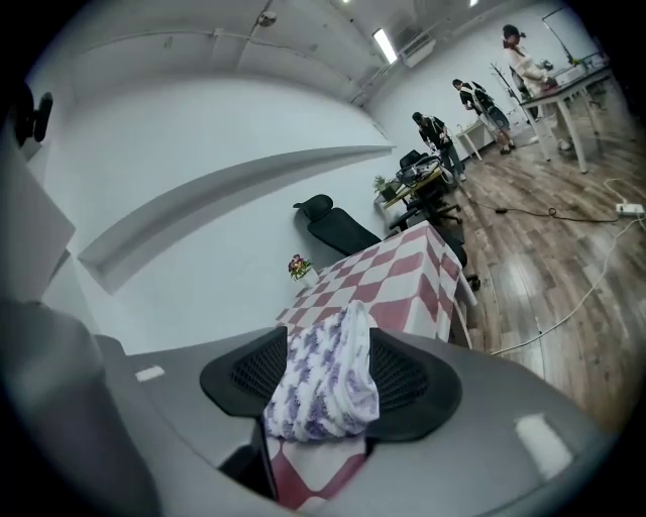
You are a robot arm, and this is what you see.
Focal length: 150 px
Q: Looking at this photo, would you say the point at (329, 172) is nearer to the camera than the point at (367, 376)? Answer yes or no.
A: no
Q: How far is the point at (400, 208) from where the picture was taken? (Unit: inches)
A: From the lens, the point at (400, 208) is about 85.5in away.
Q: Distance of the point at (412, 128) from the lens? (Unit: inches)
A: The distance from the camera to the point at (412, 128) is 117.7in.
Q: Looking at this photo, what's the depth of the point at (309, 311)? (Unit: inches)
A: From the lens, the point at (309, 311) is about 18.4in away.
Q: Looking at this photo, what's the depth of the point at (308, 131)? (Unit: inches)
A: The camera sees the point at (308, 131) at a depth of 46.3in.
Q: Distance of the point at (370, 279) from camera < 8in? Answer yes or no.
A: no
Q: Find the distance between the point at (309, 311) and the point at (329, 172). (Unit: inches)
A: A string stretched from the point at (309, 311) to the point at (329, 172) would measure 53.6in.
